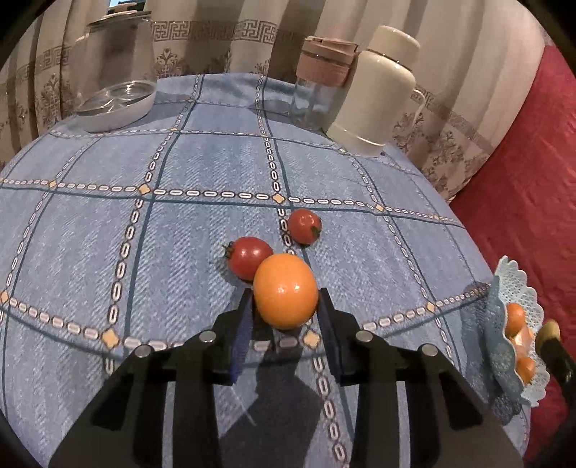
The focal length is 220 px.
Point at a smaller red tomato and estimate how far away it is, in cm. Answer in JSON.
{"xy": [303, 227], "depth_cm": 16.8}
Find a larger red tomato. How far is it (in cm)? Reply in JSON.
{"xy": [248, 257], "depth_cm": 13.0}
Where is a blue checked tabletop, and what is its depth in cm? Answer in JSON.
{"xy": [180, 234], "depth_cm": 15.4}
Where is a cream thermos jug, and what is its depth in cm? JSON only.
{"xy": [378, 94], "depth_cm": 27.7}
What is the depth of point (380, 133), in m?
0.333
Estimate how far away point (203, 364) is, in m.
0.063
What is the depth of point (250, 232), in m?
0.174
